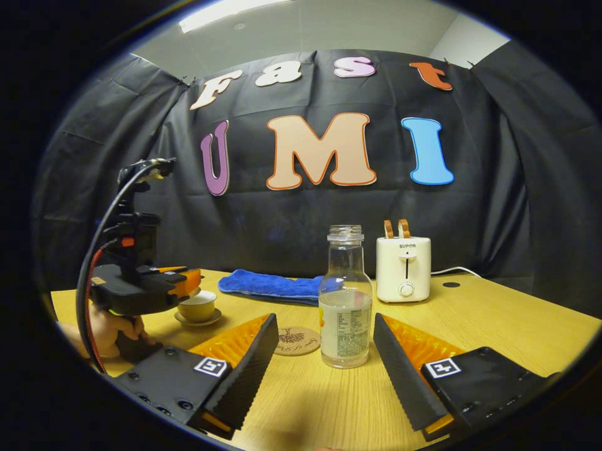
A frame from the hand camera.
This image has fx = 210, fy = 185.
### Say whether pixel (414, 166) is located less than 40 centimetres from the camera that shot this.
No

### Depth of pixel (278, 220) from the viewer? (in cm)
66.2 centimetres

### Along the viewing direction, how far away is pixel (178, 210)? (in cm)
72.8 centimetres

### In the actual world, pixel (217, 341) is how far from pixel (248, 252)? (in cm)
64.5 centimetres

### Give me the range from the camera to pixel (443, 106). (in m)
0.513 metres

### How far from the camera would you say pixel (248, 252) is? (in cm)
72.5 centimetres

